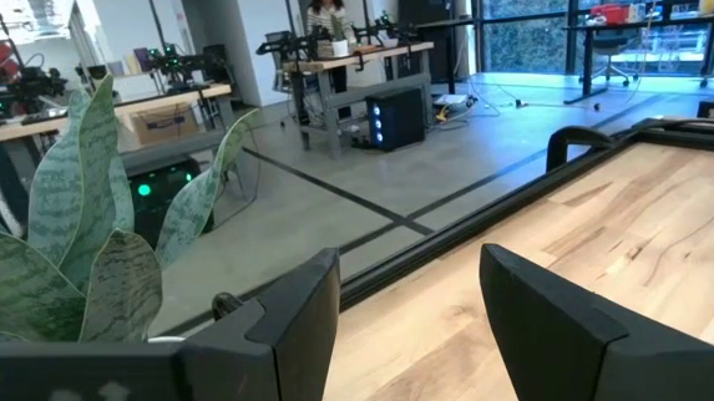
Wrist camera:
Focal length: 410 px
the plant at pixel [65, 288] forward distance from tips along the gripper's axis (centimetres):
4.9
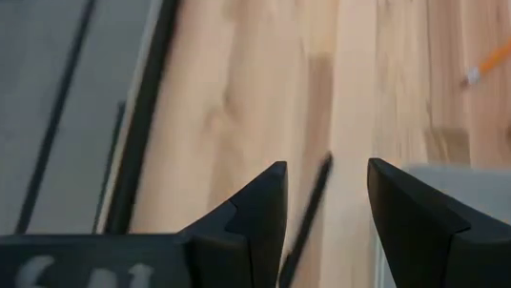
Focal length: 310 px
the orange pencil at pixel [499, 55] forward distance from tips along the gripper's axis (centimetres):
20.7
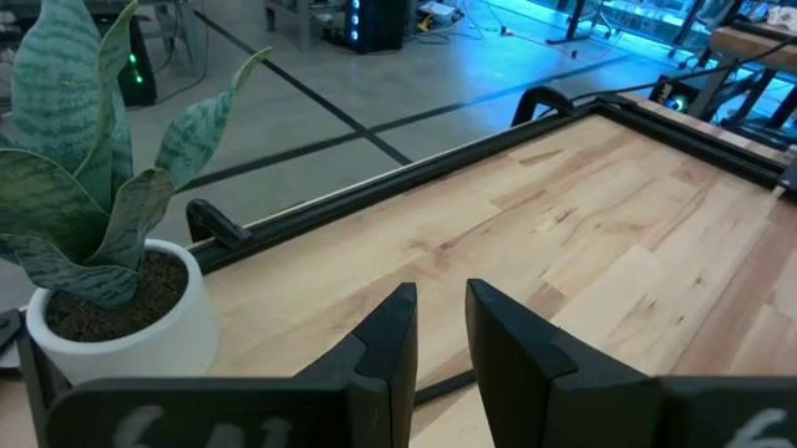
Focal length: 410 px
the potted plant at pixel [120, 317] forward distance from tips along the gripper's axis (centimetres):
11.5
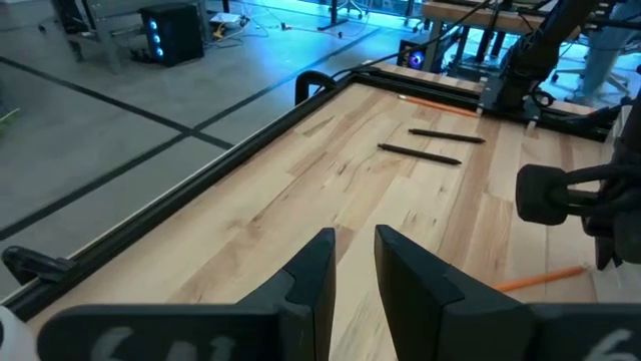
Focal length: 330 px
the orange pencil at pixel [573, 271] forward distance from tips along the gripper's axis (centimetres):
23.0
